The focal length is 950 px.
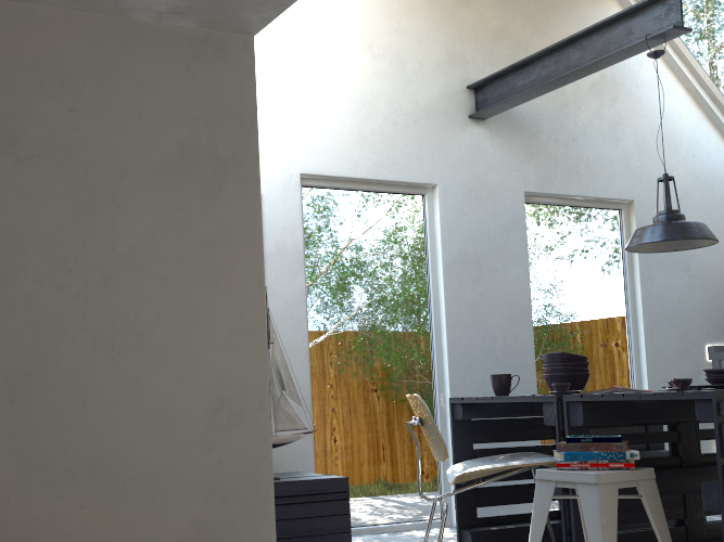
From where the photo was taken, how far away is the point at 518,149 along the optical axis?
6534 millimetres

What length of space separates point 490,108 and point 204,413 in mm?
3614

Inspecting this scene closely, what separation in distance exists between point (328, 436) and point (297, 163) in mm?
1613

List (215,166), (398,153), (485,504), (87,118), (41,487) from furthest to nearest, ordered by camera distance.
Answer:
(398,153) > (485,504) > (215,166) > (87,118) > (41,487)

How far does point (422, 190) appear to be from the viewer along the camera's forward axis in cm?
614

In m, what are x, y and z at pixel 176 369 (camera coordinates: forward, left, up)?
(3.14, 0.63, -0.33)

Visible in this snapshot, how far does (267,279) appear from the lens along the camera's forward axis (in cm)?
540

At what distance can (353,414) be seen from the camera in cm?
569

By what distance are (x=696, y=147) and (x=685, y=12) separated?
0.97 meters

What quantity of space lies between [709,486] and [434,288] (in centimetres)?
259

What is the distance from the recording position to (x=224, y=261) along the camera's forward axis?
329cm

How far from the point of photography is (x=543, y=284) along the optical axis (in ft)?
21.6

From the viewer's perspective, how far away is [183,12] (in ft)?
10.6

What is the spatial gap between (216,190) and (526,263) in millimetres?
3502

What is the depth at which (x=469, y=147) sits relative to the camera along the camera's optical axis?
6318 mm

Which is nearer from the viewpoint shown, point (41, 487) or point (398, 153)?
point (41, 487)

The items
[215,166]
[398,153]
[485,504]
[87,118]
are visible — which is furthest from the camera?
[398,153]

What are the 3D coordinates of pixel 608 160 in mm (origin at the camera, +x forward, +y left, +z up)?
(6956, -1680, 750)

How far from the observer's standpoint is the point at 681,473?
4518 millimetres

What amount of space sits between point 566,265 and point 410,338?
54.2 inches

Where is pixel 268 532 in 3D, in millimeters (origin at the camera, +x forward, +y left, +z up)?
(3238, 331, -909)

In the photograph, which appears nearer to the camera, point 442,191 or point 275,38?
point 275,38

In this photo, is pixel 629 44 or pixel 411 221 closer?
pixel 629 44
